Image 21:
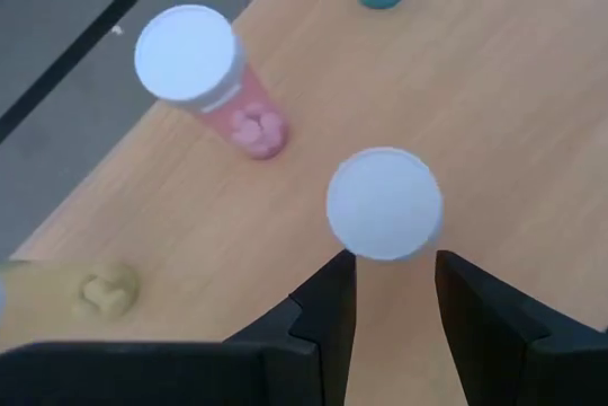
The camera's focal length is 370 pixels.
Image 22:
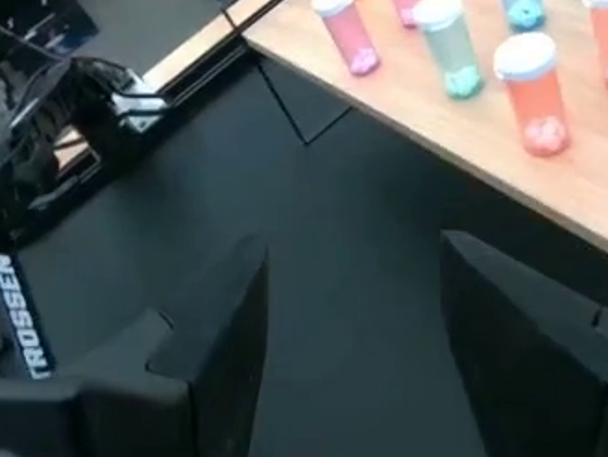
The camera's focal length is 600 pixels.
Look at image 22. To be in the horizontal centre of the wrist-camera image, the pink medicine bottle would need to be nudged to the left.
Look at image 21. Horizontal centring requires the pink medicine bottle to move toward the right.
